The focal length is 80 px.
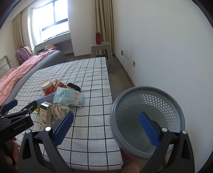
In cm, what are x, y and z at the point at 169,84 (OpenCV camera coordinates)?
(37.4, -2.6, 38.3)

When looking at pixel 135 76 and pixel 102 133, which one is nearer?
pixel 102 133

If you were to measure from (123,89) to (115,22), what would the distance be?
1419 millimetres

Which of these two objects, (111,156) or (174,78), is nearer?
(111,156)

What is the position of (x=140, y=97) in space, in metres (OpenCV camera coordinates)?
(0.142, 0.034, 0.325)

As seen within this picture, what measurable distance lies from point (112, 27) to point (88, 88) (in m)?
1.80

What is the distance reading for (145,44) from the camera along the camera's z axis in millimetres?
566

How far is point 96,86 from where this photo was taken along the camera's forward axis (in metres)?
0.35

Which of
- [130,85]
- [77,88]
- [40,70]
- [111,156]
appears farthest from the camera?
[130,85]

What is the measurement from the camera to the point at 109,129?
0.20 m

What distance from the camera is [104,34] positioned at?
1.53 metres

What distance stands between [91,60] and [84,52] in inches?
63.90

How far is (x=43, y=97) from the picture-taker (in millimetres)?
231

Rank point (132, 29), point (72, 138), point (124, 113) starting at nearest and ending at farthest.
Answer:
point (72, 138) < point (124, 113) < point (132, 29)

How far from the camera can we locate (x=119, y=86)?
1016mm

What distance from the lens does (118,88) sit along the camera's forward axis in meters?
0.99

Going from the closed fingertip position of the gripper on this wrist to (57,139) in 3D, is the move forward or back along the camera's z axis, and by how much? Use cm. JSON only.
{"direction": "back", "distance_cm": 7.1}

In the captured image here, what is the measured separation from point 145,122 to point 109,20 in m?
1.98

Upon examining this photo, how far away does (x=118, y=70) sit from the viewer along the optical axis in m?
1.32

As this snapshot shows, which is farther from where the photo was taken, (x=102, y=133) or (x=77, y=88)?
(x=77, y=88)

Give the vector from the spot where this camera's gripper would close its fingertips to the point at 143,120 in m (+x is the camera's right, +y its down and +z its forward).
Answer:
(0.045, 0.003, -0.040)

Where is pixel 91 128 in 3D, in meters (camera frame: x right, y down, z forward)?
(-0.043, 0.112, 0.209)

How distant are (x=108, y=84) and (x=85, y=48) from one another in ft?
6.28

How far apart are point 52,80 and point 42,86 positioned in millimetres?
193

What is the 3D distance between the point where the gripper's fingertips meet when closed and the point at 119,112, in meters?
0.17

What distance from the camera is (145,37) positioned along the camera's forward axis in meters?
0.53

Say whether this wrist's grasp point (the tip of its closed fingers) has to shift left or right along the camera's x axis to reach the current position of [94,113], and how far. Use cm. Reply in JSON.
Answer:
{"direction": "left", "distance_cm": 3.9}
